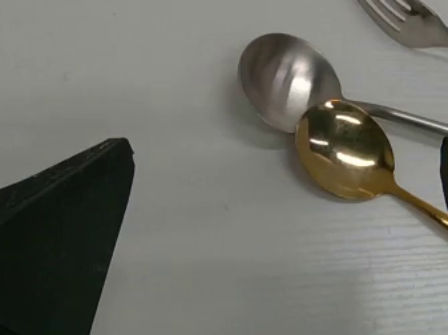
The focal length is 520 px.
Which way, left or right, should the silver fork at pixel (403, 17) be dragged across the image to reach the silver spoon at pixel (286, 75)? left
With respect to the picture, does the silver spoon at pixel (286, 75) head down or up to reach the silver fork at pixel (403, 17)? up
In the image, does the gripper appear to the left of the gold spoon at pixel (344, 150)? yep
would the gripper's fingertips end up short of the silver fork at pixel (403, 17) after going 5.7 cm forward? yep
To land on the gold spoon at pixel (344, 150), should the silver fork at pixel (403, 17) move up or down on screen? down
